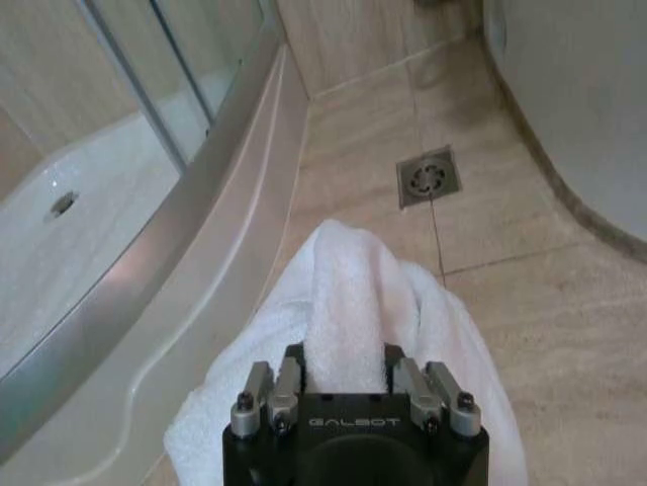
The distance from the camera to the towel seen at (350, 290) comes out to 0.208 m.
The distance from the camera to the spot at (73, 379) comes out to 0.379 m.
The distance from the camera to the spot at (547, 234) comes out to 0.417 m.
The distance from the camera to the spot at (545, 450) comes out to 0.302 m.
